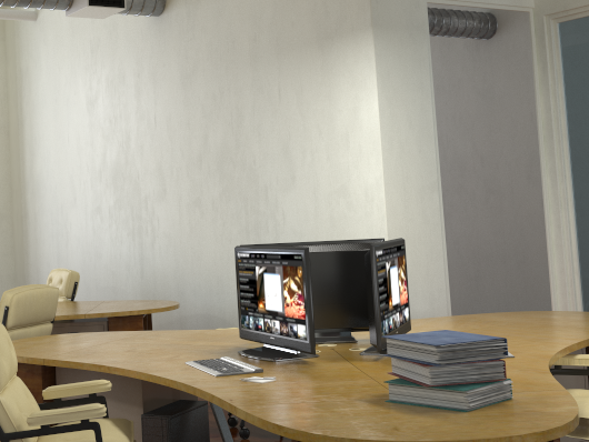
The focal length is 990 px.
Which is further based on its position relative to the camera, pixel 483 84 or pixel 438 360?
pixel 483 84

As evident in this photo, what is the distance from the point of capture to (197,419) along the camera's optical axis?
5.60 metres

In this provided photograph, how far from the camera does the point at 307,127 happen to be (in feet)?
25.7

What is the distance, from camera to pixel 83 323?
808 cm

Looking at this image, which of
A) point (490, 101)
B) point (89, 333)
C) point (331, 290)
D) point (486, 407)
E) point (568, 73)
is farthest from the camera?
point (490, 101)

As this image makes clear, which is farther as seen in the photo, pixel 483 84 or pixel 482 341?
pixel 483 84

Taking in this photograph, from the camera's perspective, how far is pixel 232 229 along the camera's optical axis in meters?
8.70

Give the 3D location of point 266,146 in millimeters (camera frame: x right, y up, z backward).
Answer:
(-242, 626, -8270)

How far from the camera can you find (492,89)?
12422mm

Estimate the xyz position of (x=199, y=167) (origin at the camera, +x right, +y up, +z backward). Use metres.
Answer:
(-0.88, 0.49, -9.07)

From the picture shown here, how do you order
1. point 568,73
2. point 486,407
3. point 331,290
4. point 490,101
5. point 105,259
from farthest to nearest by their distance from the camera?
point 490,101
point 105,259
point 568,73
point 331,290
point 486,407

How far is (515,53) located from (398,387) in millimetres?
8993

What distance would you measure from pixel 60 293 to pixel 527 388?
6339mm

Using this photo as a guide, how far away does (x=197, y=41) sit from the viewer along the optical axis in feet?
29.5

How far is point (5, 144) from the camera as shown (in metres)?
12.6

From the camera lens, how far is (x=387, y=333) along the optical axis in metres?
4.99

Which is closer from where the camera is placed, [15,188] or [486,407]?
[486,407]

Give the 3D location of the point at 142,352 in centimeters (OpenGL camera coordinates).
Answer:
(-83, -72, -540)

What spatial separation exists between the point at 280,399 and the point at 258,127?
4.65 metres

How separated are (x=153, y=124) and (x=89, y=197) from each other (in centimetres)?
163

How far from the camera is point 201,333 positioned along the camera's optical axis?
6187 mm

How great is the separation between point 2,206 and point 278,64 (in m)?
5.88

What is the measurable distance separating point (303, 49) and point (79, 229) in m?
4.37
